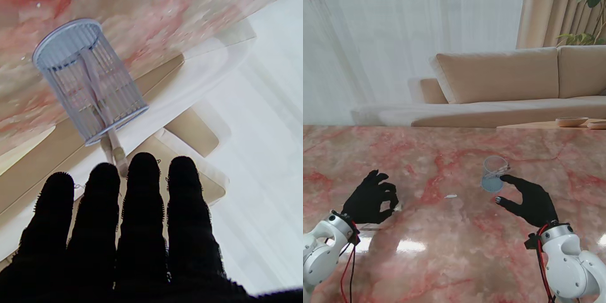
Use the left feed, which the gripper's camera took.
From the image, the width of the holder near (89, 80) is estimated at 107 millimeters.
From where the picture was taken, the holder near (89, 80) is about 257 millimeters away.
